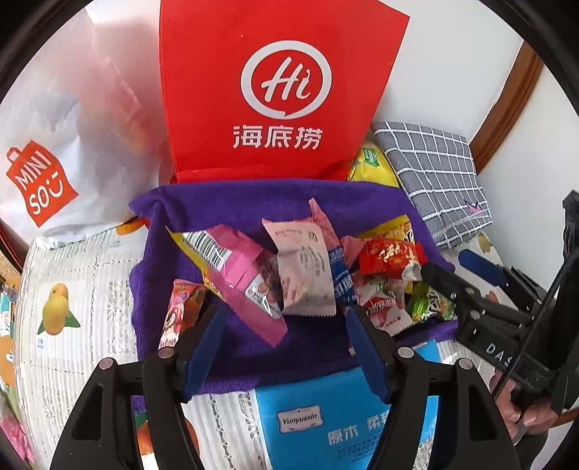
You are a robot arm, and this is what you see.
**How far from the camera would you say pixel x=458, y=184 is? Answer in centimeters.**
34.5 centimeters

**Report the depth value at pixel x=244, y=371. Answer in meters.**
0.162 meters

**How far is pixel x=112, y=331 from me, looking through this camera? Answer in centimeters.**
15.5 centimeters

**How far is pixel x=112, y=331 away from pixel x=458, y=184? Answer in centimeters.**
60.0 centimeters

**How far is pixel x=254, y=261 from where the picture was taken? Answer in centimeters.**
14.7 centimeters

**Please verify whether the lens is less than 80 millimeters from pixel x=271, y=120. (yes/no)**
no

